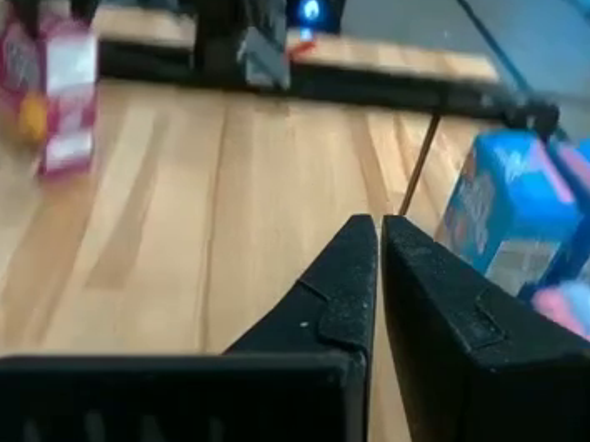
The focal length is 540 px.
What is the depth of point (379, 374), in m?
0.378
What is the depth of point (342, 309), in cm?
6.7
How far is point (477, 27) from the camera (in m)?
3.339
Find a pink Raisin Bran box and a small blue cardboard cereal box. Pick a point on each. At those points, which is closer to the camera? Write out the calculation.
Pink Raisin Bran box: at (45, 69), depth ~ 37.7 cm
Small blue cardboard cereal box: at (512, 215), depth ~ 29.0 cm
Comparison: 29.0 < 37.7
Closer to the camera: small blue cardboard cereal box
